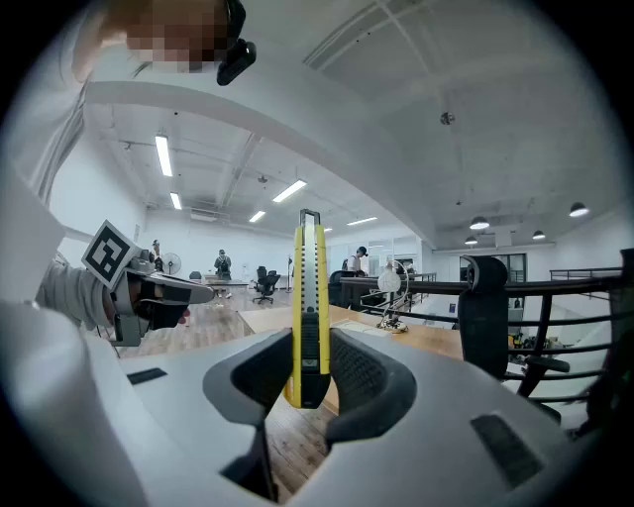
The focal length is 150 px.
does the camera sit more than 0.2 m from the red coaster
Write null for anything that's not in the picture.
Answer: null
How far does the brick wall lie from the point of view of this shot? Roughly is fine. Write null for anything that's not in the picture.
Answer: null
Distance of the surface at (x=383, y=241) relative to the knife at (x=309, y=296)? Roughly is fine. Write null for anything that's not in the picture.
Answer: 5.8 m
